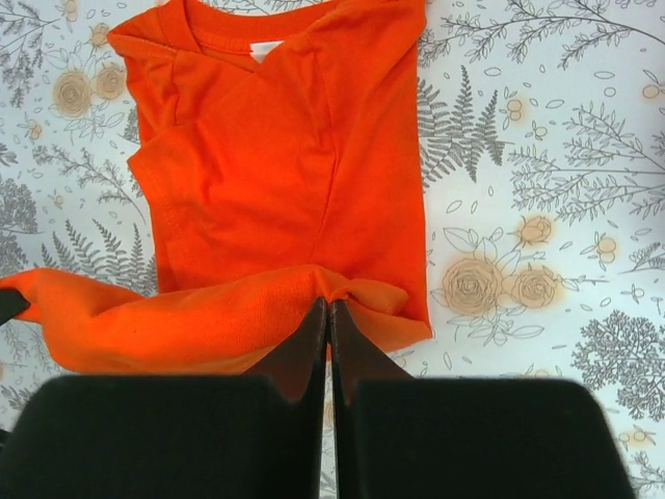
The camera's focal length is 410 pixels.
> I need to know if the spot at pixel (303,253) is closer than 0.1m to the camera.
Nope
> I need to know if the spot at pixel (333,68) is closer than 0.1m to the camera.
Nope
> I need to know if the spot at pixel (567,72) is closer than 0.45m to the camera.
Yep
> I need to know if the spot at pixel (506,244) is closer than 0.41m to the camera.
Yep
